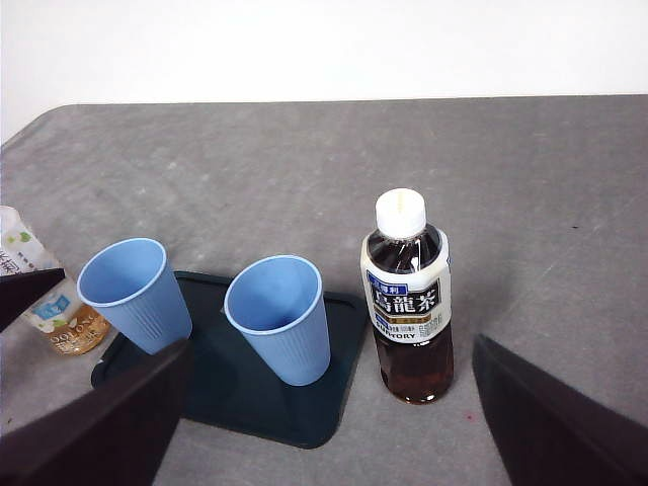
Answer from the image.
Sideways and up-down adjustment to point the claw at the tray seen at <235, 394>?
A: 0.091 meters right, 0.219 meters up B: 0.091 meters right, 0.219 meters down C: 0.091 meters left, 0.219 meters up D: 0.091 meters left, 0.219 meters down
D

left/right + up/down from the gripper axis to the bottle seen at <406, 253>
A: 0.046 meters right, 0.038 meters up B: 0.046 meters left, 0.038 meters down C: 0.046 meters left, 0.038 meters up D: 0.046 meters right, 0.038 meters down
D

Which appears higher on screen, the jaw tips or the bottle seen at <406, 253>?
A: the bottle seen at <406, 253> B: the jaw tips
A

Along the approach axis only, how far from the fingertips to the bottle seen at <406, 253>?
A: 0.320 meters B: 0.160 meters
B

